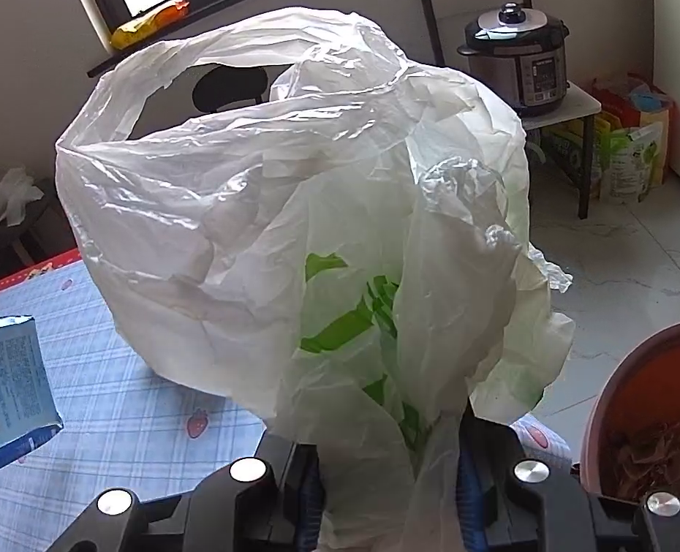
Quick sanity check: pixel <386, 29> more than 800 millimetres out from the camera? Yes
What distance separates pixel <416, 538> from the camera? About 86 millimetres
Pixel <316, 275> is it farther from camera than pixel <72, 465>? No
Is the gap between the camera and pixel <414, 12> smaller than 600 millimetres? No
